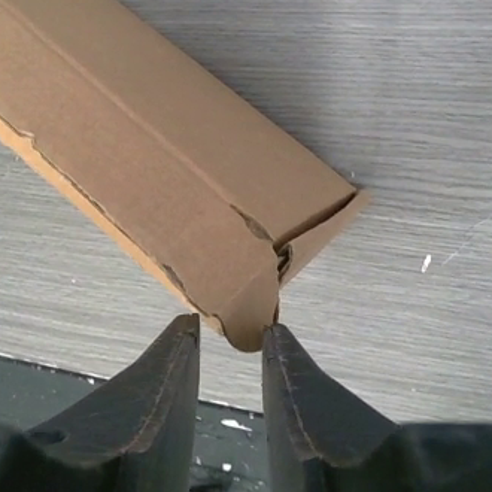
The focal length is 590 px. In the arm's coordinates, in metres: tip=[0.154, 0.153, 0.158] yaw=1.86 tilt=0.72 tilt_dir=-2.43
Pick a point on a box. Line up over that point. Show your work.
Box: at (202, 190)
Going straight down, the gripper lands at: (334, 237)
Gap right in the picture ≈ -0.010 m
Gap up in the picture ≈ 0.035 m
Picture right, in the arm's axes = (cos(yaw), sin(yaw)) = (cos(1.86), sin(1.86)) = (-0.285, 0.958)
Picture up, in the arm's axes = (-sin(yaw), cos(yaw)) = (-0.958, -0.285)
Move = gap right × picture right + gap up × picture up = -0.010 × (-0.285, 0.958) + 0.035 × (-0.958, -0.285) = (-0.031, -0.020) m
New position = tip + move = (0.154, 0.153) + (-0.031, -0.020) = (0.123, 0.133) m
Length of the move = √((-0.031)² + (-0.020)²) = 0.037 m
Already lined up (within 0.02 m)? 0.037 ≥ 0.02, so no
